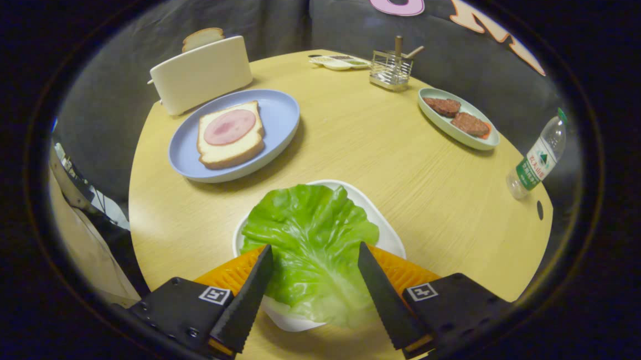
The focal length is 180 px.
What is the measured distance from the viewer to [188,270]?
0.440ft

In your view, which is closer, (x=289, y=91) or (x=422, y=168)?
(x=422, y=168)

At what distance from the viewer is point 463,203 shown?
183mm

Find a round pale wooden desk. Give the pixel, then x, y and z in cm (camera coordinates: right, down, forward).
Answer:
(381, 157), at (8.1, -3.5, 23.1)

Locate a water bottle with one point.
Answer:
(538, 160)

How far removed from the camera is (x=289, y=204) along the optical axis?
0.525 ft

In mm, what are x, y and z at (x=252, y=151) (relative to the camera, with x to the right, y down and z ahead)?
(-82, -40, 205)

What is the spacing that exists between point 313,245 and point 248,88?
414 millimetres

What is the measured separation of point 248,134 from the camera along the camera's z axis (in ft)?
0.71

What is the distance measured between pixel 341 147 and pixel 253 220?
0.512 ft

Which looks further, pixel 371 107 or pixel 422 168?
pixel 371 107

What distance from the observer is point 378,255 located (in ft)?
0.40

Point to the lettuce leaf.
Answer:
[309,240]

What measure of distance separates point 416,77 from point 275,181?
2.123 ft

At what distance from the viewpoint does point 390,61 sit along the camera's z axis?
0.29m

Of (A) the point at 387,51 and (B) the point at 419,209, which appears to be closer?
(B) the point at 419,209

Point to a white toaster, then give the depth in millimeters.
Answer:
(201, 74), 249 millimeters

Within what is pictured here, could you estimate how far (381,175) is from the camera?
215 mm

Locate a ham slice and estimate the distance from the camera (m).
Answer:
[229, 126], 0.224 m

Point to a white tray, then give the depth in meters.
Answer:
(386, 229), 0.163 meters

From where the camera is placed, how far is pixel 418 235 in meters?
0.17

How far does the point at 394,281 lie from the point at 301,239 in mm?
85

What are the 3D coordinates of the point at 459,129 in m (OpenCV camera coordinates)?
(0.224, -0.094, 0.219)
